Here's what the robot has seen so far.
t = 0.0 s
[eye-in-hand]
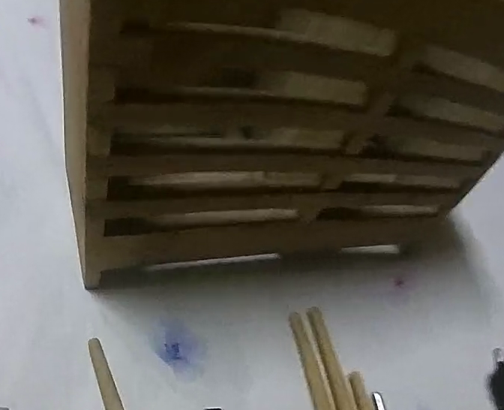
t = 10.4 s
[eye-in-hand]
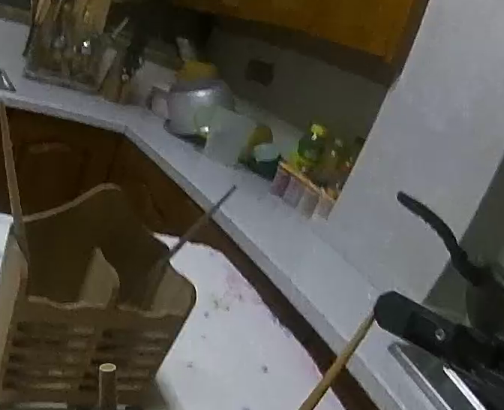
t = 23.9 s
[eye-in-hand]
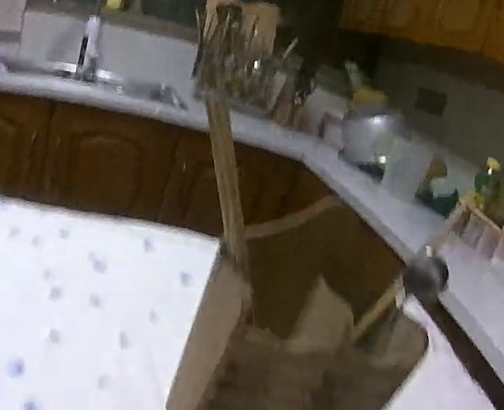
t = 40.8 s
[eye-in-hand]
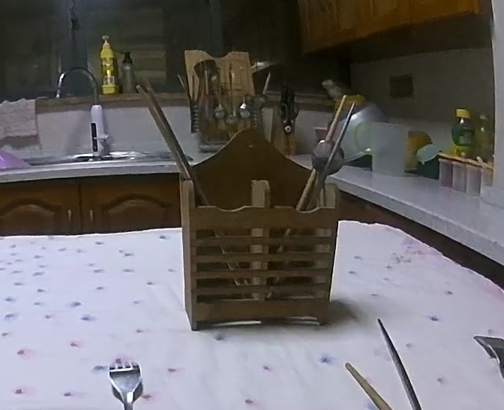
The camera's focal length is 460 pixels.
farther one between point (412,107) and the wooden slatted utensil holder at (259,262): point (412,107)
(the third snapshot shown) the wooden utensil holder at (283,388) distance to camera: 26.9 centimetres
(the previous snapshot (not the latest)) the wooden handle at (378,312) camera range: 33.0 centimetres
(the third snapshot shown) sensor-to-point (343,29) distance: 184.6 centimetres
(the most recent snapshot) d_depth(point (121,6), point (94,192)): 60.5 centimetres
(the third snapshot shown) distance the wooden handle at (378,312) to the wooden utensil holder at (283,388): 10.2 centimetres
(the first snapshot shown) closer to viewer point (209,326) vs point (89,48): point (89,48)
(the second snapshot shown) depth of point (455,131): 92.7 centimetres
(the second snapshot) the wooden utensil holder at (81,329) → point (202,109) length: 121.1 centimetres
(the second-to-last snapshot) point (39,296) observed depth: 37.7 centimetres
